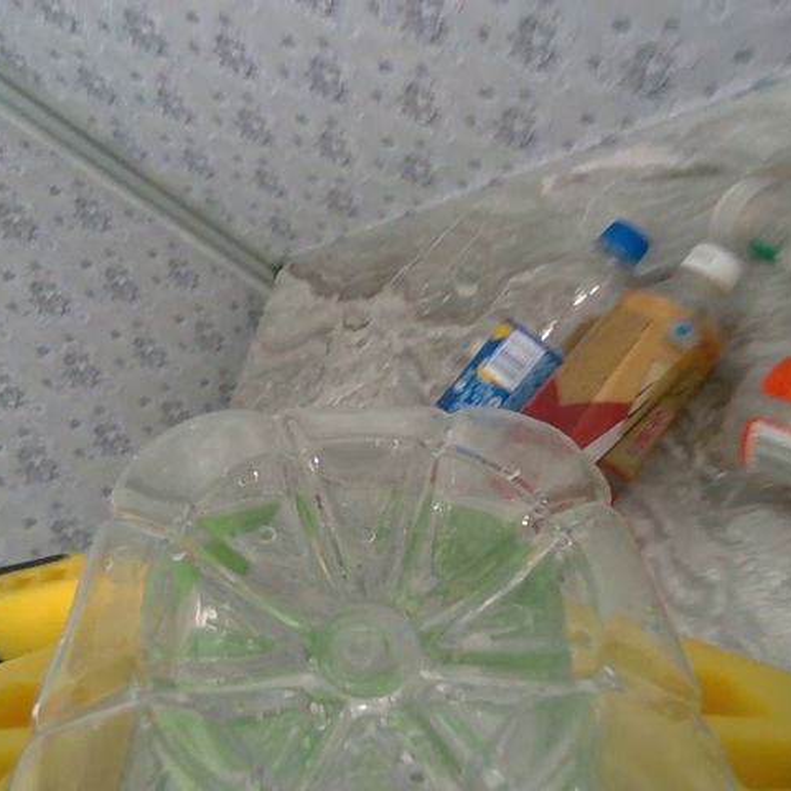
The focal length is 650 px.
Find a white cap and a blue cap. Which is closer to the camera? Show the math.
White cap: at (707, 259), depth ≈ 35.9 cm
Blue cap: at (623, 239), depth ≈ 41.3 cm
Compare the depths: 35.9 < 41.3
Answer: white cap
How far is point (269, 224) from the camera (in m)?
0.816
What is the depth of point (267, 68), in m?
0.579
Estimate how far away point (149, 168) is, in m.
0.774
